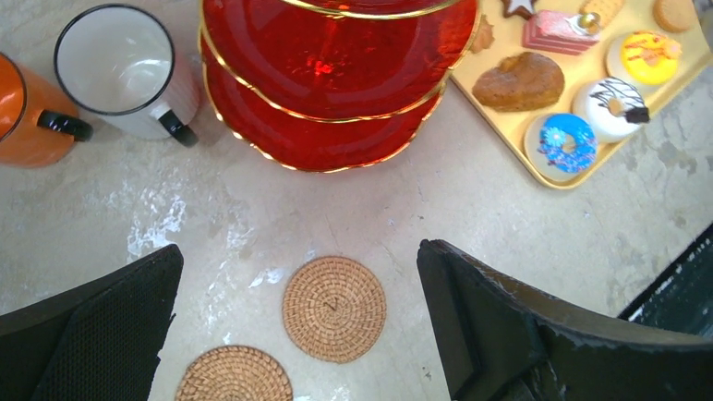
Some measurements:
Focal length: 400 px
Panning which way, left or right, would be a mistake if you want the brown pastry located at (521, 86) centred in the shot? Format: JSON
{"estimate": "left"}
If a crop box centered on the white mug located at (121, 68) were slid until it was centered on the glazed donut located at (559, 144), would it slide left or right? Format: JSON
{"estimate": "right"}
Measured horizontally, which side edge of the photo is a shorter distance from the glazed donut: right or left? Format: JSON
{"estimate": "right"}
To close the sideways distance to the brown pastry, should the arm shift left or right as seen by the wrist camera? Format: JSON
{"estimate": "right"}
Sliding a ruler held flat across the picture from its bottom edge upward, which of the glazed donut or the white mug does the ruler reach first? Format: JSON
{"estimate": "the glazed donut"}
If you crop this photo from the top edge downward, is the glazed donut the last of the two to be cut away, compared with the white mug? Format: JSON
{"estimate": "yes"}
